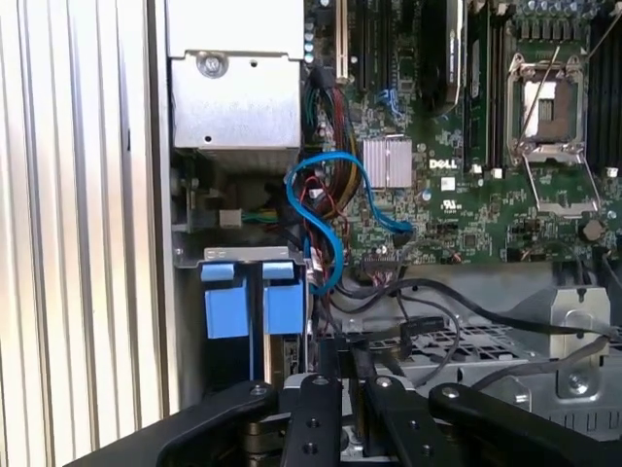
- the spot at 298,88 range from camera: 7.5 in
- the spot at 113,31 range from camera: 13.0 in
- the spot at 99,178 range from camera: 13.2 in
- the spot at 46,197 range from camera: 13.0 in
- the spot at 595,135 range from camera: 14.2 in
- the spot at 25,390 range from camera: 13.3 in
